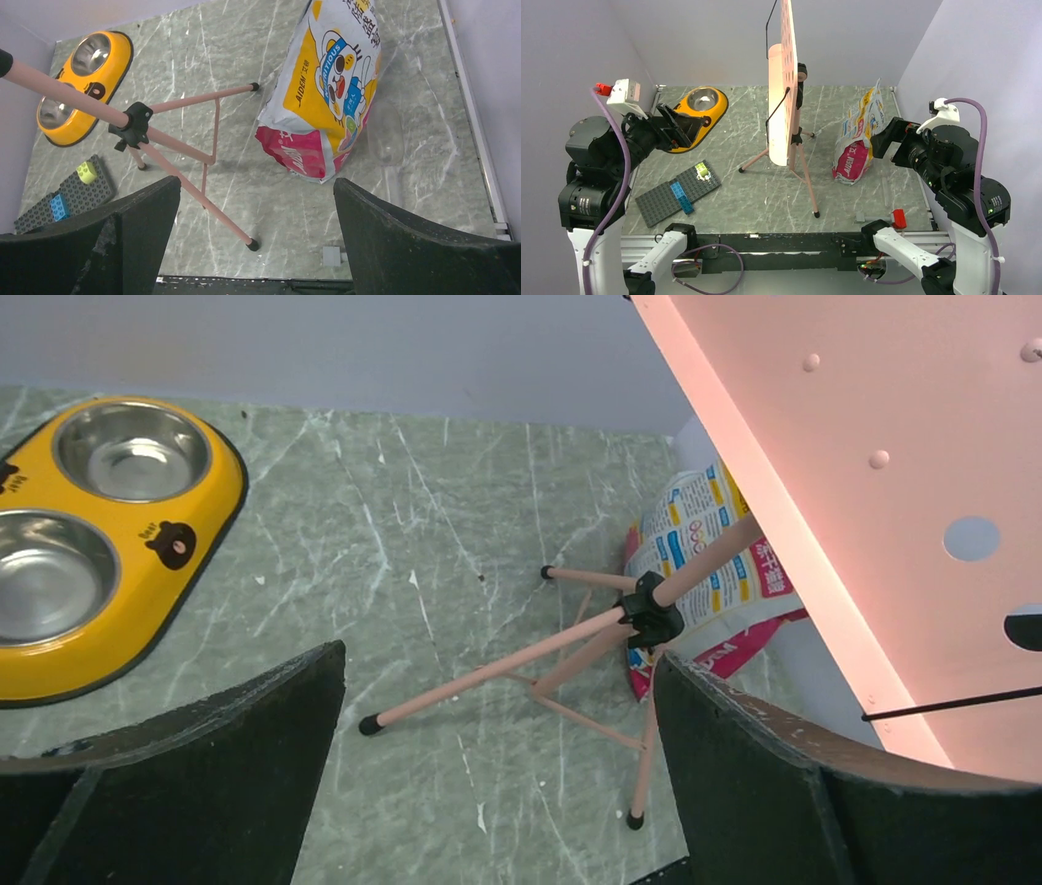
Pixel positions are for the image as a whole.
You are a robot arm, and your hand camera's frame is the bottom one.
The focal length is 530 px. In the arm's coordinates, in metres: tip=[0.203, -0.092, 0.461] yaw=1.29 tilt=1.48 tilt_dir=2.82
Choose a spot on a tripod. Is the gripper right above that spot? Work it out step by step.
Tripod: pixel (651, 617)
Going straight down, the gripper lands at: (311, 848)
Offset right in the picture: about 0.209 m
Offset up in the picture: about 0.161 m
Picture right, in the arm's axes = (cos(yaw), sin(yaw)) = (cos(1.29), sin(1.29)) = (0.277, 0.961)
Picture up, in the arm's axes = (-sin(yaw), cos(yaw)) = (-0.961, 0.277)
Move = offset right * picture right + offset up * picture up = 0.209 * (0.277, 0.961) + 0.161 * (-0.961, 0.277) = (-0.097, 0.245) m
Target = tip + move = (0.203, -0.092) + (-0.097, 0.245) = (0.106, 0.153) m
Length of the move = sqrt((-0.097)^2 + 0.245^2) = 0.264 m
Lined up (within 0.02 m)? 0.264 >= 0.02, so no
